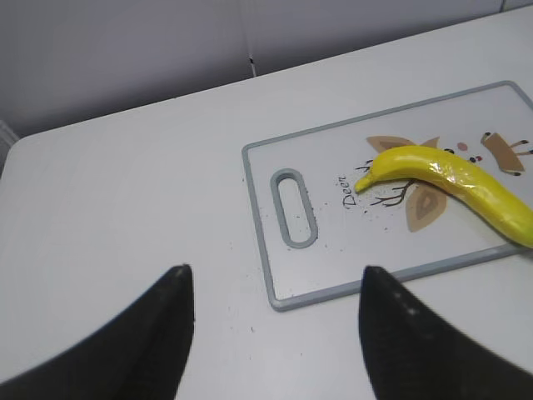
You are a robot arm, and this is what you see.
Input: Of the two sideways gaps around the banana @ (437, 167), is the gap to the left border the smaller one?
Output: No.
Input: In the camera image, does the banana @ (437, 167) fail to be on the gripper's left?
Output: Yes.
